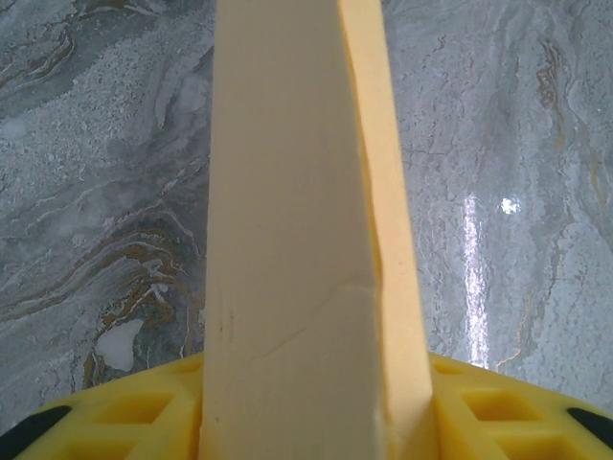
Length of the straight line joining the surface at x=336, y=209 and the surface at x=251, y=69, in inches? 1.5 in
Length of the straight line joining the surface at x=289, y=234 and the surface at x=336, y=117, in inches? 0.9 in
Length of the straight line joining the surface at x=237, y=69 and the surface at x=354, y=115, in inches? 1.3 in
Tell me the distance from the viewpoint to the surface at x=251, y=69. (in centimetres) 8.0 cm
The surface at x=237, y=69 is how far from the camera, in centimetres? 8.3 cm
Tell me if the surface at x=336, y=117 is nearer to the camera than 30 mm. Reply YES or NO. NO
